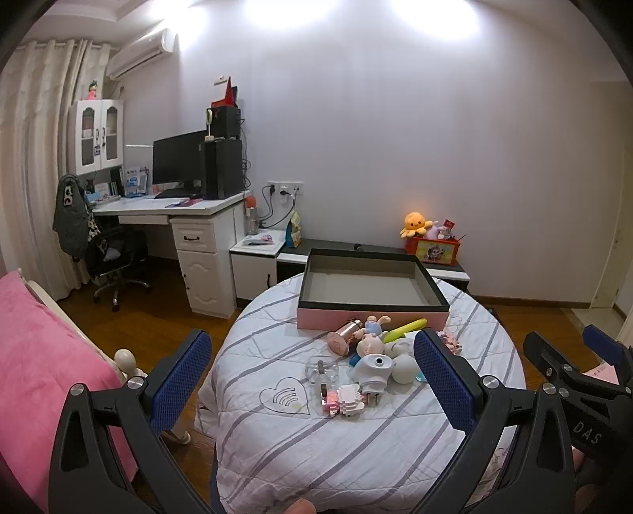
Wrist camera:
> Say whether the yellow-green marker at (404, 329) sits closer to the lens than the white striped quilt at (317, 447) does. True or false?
False.
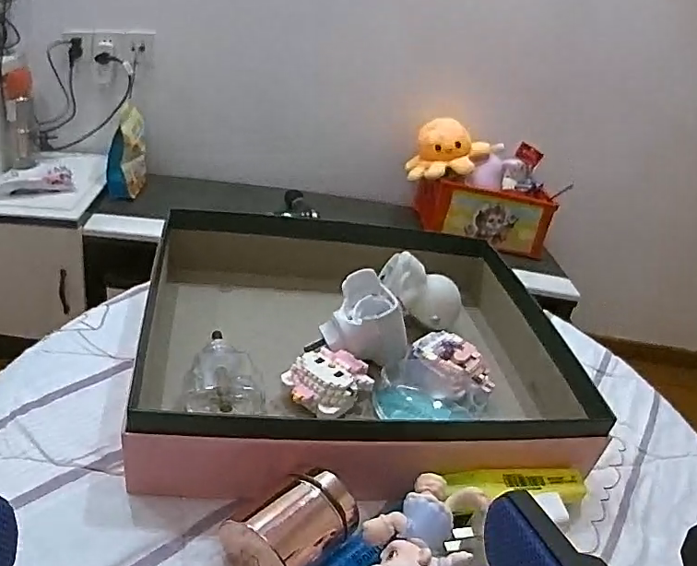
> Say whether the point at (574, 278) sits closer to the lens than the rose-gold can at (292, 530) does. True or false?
False.
